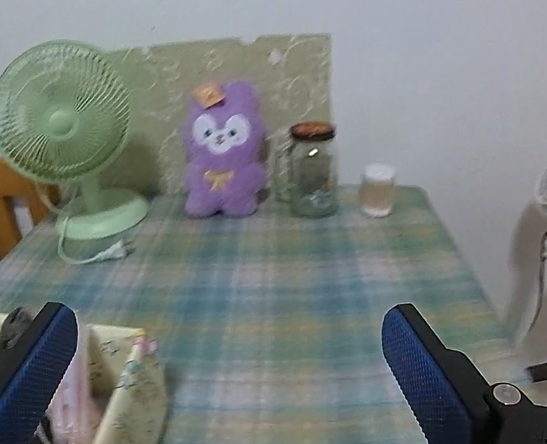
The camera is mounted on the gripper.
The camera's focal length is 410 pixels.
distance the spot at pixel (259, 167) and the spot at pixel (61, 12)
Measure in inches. 19 inches
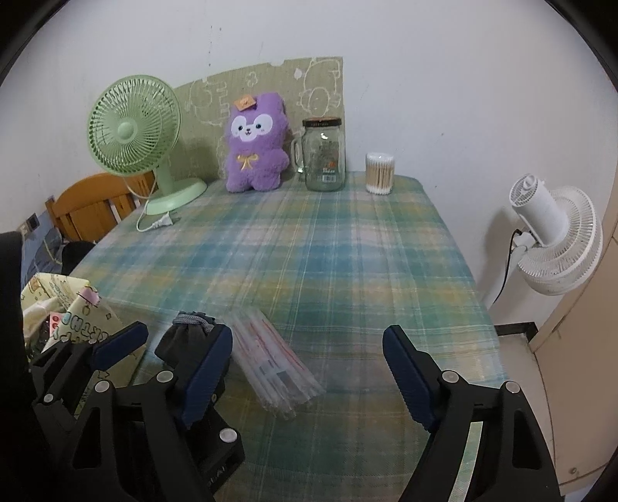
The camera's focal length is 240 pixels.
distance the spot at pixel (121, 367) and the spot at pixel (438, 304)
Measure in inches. 13 inches
